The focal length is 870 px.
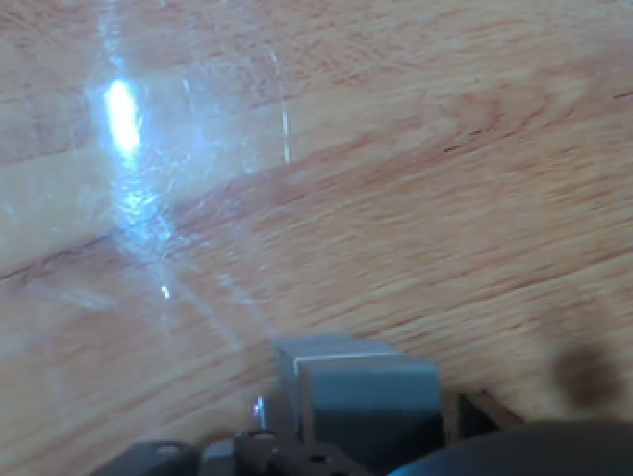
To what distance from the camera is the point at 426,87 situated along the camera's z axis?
360 mm

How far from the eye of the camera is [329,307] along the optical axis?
1.161 feet

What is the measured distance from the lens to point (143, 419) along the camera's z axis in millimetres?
344

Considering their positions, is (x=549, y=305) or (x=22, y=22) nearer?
(x=22, y=22)

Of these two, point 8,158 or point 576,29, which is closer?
point 8,158

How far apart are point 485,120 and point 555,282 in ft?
0.234

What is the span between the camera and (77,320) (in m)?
0.340

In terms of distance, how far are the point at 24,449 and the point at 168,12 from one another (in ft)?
0.602

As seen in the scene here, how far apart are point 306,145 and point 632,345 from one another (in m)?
0.155

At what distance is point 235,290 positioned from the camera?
349 millimetres

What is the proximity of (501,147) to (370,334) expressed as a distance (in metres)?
0.093

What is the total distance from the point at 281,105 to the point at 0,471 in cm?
18.3

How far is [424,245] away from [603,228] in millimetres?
74

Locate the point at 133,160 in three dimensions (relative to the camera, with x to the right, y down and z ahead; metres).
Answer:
(-0.073, -0.031, 0.344)

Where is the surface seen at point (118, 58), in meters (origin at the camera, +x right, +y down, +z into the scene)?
(-0.080, -0.072, 0.343)

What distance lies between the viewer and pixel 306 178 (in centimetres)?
35.3

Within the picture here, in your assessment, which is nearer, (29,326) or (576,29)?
(29,326)

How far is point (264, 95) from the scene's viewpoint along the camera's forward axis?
13.80 inches

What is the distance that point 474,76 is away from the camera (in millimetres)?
363

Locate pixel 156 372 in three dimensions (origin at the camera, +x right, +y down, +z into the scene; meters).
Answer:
(-0.064, 0.054, 0.344)

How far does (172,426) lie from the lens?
1.133 ft
